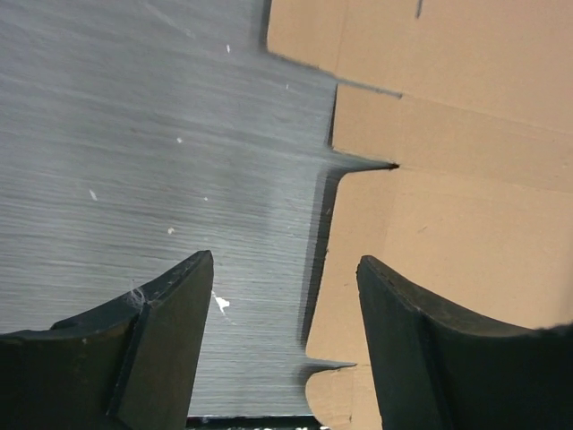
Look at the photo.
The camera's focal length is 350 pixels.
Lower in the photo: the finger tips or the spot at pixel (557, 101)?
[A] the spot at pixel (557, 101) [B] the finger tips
[B]
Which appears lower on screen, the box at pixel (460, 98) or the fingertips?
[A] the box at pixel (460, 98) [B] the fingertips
[B]
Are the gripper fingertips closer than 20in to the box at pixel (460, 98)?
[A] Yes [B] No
[A]
